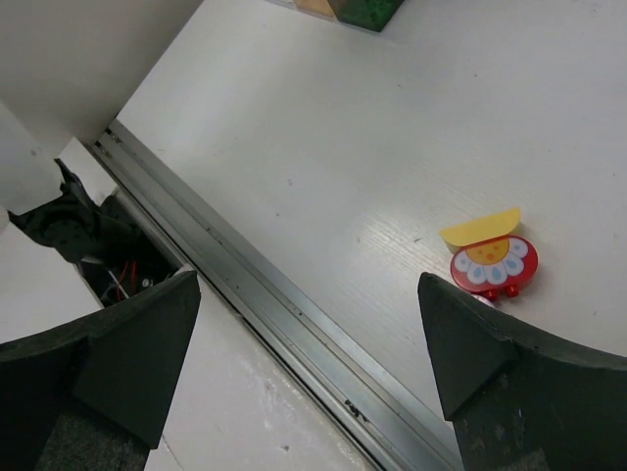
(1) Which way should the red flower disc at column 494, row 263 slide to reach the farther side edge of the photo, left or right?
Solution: Left
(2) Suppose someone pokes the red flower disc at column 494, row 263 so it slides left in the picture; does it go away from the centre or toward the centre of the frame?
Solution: Toward the centre
